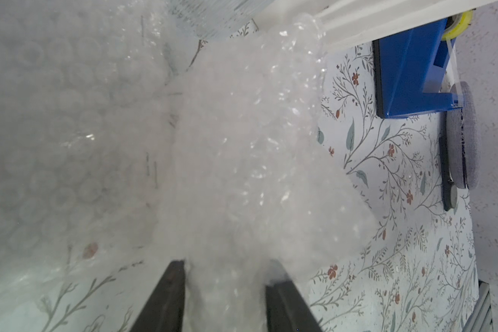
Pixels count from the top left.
**The bubble wrap at 29,138 - right of the hand or not? True or false?**
false

**For the bubble wrap at 29,138, give the up-or-down offset from the gripper's boresight in the wrist image. (in cm)**
3.5 cm up

**How far ahead of your fingertips is the bubble wrap at 29,138, counting only the way the gripper faces? (in cm)**
3.4 cm

